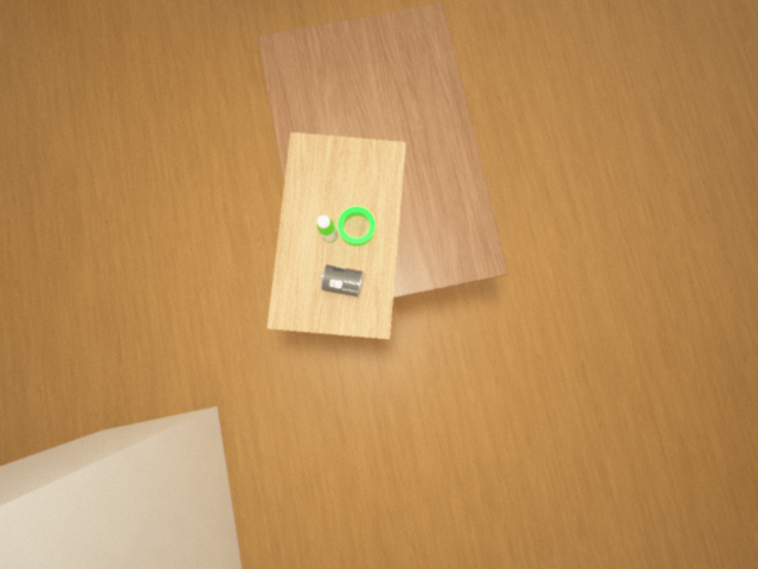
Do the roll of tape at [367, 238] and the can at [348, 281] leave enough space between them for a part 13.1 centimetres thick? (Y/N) N
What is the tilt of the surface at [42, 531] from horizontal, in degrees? 90
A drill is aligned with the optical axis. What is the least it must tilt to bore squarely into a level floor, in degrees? 7
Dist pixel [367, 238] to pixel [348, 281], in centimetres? 13.5
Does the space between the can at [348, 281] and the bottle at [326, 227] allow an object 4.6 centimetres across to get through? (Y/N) Y
